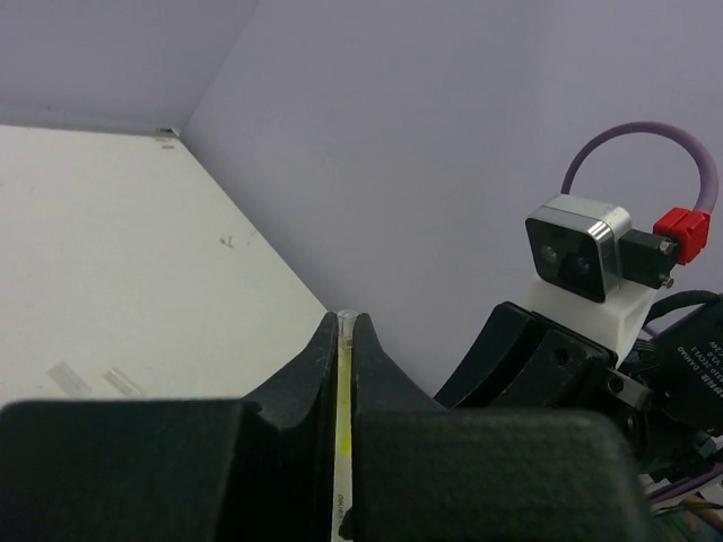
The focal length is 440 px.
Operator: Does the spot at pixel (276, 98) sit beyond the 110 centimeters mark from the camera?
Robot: Nope.
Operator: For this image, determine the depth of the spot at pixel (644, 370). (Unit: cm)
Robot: ~23.0 centimeters.
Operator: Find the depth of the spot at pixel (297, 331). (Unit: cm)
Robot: ~70.3 centimeters.
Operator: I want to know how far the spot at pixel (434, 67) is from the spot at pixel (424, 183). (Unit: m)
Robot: ~0.182 meters.
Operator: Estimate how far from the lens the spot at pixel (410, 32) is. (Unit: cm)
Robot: ~69.9 centimeters.
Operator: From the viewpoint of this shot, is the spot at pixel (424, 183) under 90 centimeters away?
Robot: Yep.
